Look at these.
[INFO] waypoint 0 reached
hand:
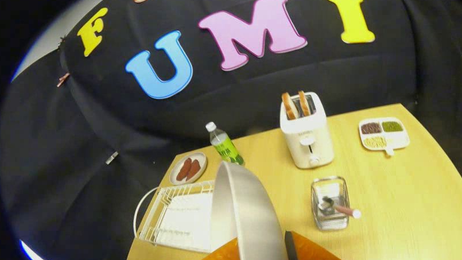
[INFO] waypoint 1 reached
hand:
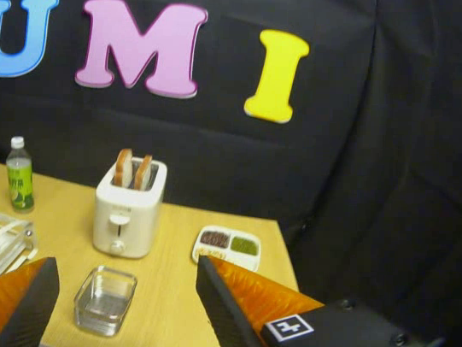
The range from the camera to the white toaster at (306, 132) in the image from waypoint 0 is 426 mm.
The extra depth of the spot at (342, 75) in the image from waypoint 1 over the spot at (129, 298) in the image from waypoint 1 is 455 mm.
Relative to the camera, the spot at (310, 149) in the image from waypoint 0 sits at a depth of 451 mm.
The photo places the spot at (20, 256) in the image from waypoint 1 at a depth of 396 mm.
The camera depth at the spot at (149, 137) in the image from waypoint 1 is 799 mm.
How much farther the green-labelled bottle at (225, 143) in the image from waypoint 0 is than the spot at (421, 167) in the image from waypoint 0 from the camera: 324 mm.
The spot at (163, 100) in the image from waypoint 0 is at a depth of 882 mm.
